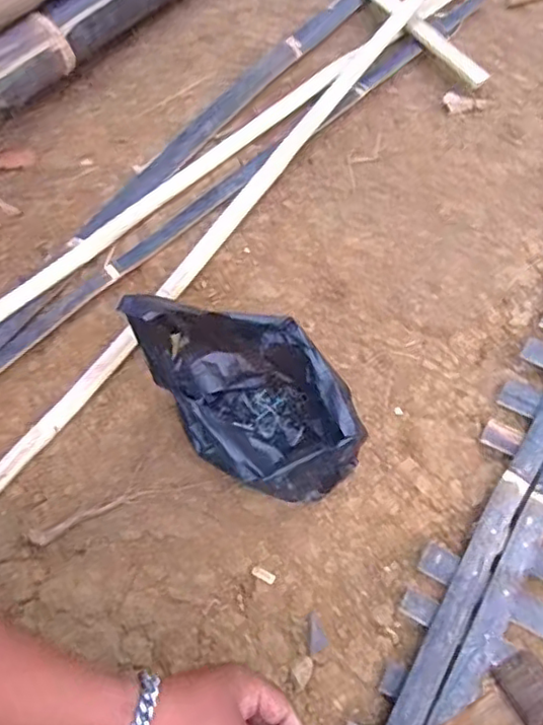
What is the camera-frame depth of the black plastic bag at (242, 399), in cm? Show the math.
Edge pixels: (150, 295), (314, 502)
Actual span across the view: about 25.0 cm
Apparent span = sqrt((314 - 150)^2 + (502 - 295)^2) = 264 px
Focal length: about 640 px
Depth = focal length * actual span / apparent span = 640 * 25.0 / 264 = 60.6 cm
